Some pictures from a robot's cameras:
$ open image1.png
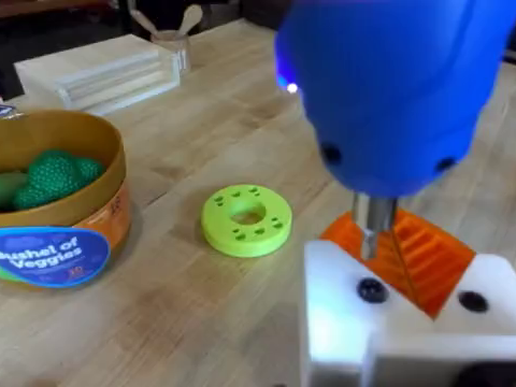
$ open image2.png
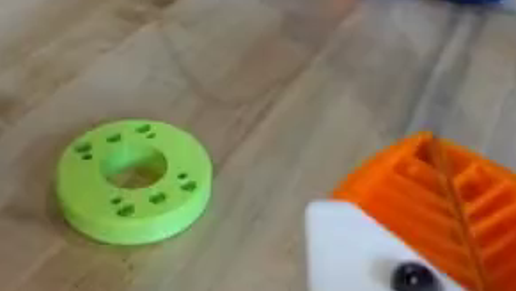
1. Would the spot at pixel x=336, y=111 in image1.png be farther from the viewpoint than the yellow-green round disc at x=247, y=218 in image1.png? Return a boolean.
False
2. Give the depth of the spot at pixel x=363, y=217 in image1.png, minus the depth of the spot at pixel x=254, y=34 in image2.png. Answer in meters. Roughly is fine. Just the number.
-0.40
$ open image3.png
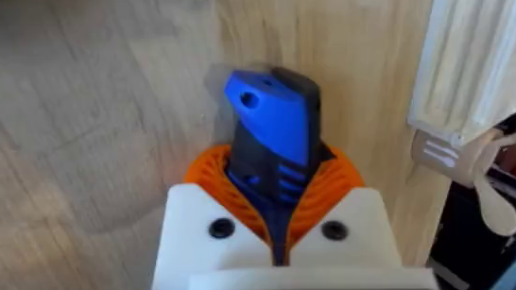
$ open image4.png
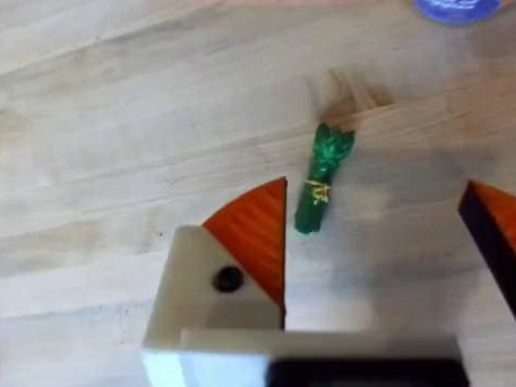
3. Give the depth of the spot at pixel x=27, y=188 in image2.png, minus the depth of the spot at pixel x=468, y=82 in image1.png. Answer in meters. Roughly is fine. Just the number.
0.31
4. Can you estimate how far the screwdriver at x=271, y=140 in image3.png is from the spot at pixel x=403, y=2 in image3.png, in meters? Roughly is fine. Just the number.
0.15
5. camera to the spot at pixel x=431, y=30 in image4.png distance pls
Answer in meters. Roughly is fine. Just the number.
0.36
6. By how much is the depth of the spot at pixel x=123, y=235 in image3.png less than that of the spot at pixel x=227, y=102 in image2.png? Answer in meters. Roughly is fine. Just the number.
0.28
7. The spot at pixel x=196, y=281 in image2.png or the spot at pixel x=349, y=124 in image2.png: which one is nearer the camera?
spot at pixel x=196, y=281 in image2.png
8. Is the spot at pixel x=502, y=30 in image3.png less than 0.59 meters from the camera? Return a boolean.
True
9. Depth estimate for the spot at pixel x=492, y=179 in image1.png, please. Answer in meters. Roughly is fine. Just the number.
0.47
